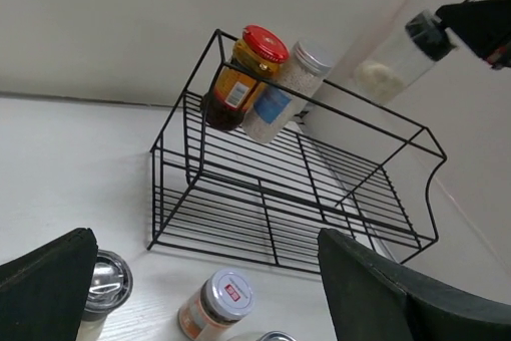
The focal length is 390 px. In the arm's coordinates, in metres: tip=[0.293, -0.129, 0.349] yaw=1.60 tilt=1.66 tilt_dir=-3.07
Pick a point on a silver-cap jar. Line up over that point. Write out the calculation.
Silver-cap jar: at (223, 300)
Where the gripper would land: below the image
Gap right in the image ~ 0.138 m
Gap up in the image ~ 0.131 m
Image right, in the arm's axes = (cos(yaw), sin(yaw)) = (cos(1.60), sin(1.60)) = (-0.029, 1.000)
Image up, in the arm's axes = (-sin(yaw), cos(yaw)) = (-1.000, -0.029)
Move = gap right * image right + gap up * image up = 0.138 * (-0.029, 1.000) + 0.131 * (-1.000, -0.029) = (-0.135, 0.134) m
Target = tip + move = (0.293, -0.129) + (-0.135, 0.134) = (0.158, 0.005) m
Length of the move = sqrt((-0.135)**2 + 0.134**2) = 0.190 m
Lined up already (within 0.02 m)? 0.190 >= 0.02, so no
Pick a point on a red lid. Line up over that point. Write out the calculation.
Red lid: at (262, 41)
Where the gripper would land: below the image
Gap right in the image ~ 0.093 m
Gap up in the image ~ 0.370 m
Image right, in the arm's axes = (cos(yaw), sin(yaw)) = (cos(1.60), sin(1.60)) = (-0.029, 1.000)
Image up, in the arm's axes = (-sin(yaw), cos(yaw)) = (-1.000, -0.029)
Move = gap right * image right + gap up * image up = 0.093 * (-0.029, 1.000) + 0.370 * (-1.000, -0.029) = (-0.373, 0.082) m
Target = tip + move = (0.293, -0.129) + (-0.373, 0.082) = (-0.080, -0.047) m
Length of the move = sqrt((-0.373)**2 + 0.082**2) = 0.382 m
Lined up already (within 0.02 m)? 0.382 >= 0.02, so no
